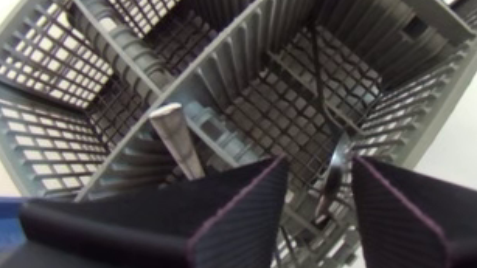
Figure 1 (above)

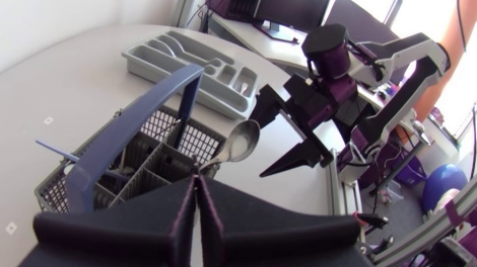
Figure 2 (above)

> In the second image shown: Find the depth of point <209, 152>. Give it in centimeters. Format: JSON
{"value_cm": 35.3}
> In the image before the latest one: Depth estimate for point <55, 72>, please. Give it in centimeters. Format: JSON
{"value_cm": 19.0}
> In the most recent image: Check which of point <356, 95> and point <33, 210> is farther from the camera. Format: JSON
{"value": "point <356, 95>"}
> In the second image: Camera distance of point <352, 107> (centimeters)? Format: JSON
{"value_cm": 240.8}
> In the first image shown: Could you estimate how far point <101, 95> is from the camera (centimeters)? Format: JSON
{"value_cm": 24.2}
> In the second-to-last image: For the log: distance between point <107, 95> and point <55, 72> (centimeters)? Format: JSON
{"value_cm": 5.6}
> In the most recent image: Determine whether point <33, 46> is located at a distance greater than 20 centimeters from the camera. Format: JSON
{"value": true}
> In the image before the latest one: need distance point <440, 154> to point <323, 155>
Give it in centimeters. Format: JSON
{"value_cm": 8.5}
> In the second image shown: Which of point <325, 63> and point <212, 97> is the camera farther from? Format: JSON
{"value": "point <212, 97>"}
